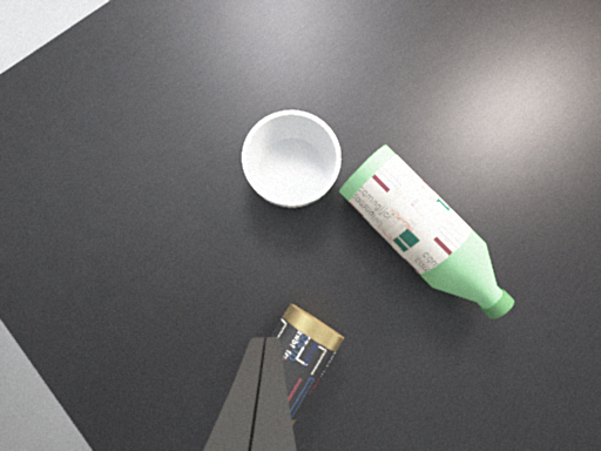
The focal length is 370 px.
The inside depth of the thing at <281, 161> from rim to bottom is 0.042 m.
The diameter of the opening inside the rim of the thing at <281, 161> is 0.096 m.
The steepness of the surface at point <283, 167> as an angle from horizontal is 0°.
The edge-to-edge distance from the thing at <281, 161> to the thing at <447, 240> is 0.010 m.
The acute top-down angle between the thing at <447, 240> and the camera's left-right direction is 47°.
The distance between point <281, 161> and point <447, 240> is 0.203 m.
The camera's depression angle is 81°.
